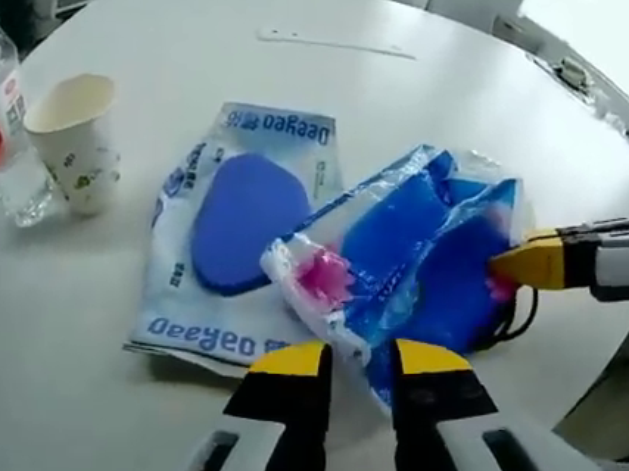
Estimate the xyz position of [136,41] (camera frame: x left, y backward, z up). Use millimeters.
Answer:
(288, -350, 279)

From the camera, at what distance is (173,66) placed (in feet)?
1.043

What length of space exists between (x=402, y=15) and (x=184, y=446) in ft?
3.365

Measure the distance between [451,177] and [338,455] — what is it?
17.1 cm

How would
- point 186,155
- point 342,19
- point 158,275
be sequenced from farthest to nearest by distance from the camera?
point 342,19 → point 186,155 → point 158,275

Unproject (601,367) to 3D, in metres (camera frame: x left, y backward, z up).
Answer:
(-0.260, -0.179, -0.137)

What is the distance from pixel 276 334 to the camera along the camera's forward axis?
15.9 cm

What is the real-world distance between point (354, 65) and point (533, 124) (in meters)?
0.369

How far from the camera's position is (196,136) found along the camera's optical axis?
254 mm

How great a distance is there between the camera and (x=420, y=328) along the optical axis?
13.6 centimetres

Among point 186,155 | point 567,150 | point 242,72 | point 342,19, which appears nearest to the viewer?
point 186,155

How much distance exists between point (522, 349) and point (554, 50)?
9.105 ft

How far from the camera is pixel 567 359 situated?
0.183 meters

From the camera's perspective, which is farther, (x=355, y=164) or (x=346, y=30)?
(x=346, y=30)

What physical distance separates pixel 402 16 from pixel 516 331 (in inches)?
35.65

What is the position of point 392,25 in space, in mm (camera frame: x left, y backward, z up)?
(-175, -616, 510)

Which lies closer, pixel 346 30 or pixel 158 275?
pixel 158 275

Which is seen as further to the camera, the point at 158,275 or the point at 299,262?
the point at 158,275

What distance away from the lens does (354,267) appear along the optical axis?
13.9 cm

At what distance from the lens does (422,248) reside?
14.6 cm

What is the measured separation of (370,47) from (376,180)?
1.411ft

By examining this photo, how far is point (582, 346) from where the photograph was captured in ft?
0.629

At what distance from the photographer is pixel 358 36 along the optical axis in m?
0.498
